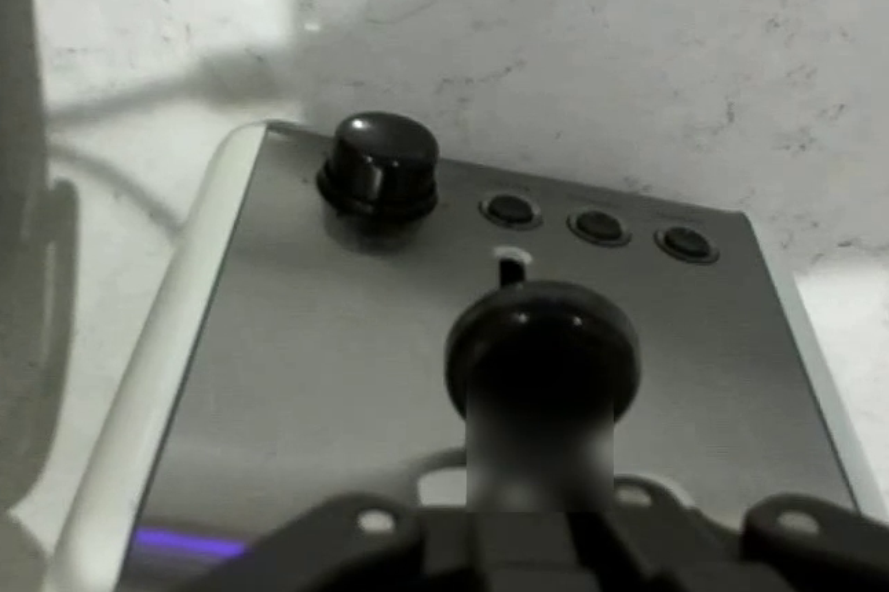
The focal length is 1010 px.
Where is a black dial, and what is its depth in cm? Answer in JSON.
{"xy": [384, 170], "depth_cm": 23.0}
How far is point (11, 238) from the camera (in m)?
0.324
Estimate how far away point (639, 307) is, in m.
0.228
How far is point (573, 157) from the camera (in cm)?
28.9
